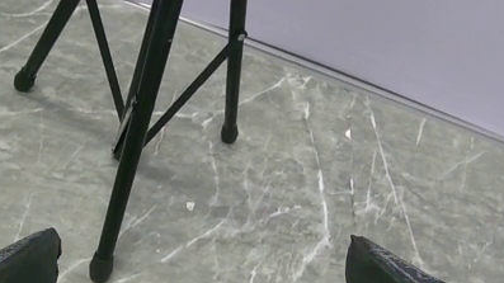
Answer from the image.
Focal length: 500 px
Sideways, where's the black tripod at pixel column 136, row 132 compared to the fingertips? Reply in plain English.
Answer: Probably 53 mm left.
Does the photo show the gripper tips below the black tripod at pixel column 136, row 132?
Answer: Yes.
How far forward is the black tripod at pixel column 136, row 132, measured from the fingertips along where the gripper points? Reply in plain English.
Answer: 158 mm forward.
